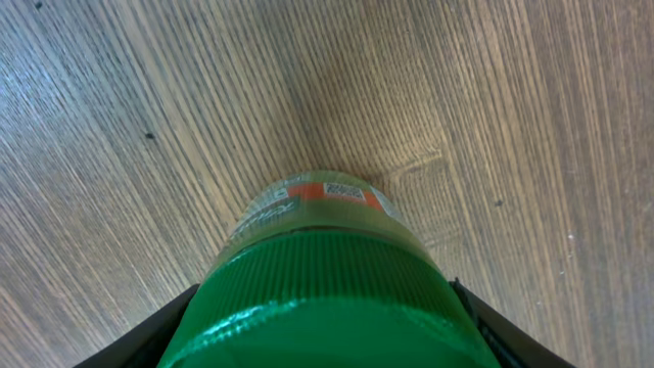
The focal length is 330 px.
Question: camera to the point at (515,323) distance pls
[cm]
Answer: Roughly 16.4 cm.

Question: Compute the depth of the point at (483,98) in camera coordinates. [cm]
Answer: Roughly 13.4 cm.

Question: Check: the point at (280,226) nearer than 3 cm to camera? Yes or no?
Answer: No.

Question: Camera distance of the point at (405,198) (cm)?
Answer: Roughly 14.1 cm.

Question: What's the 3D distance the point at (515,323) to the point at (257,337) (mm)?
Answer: Roughly 161 mm.

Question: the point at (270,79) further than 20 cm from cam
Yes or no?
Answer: No.

